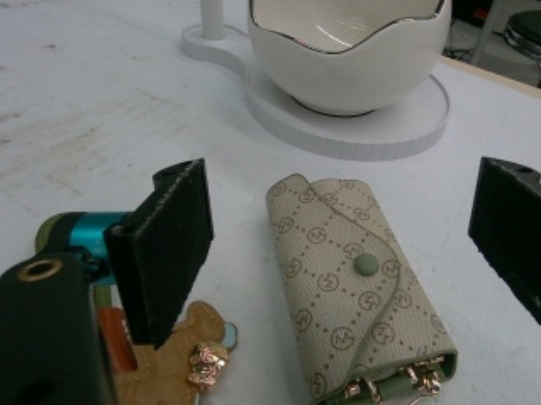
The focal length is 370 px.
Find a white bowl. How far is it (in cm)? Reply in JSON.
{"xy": [348, 51], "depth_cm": 20.3}
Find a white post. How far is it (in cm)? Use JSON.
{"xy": [211, 27], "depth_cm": 33.2}
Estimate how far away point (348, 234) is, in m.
0.157
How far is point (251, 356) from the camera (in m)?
0.151
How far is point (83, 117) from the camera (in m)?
0.253
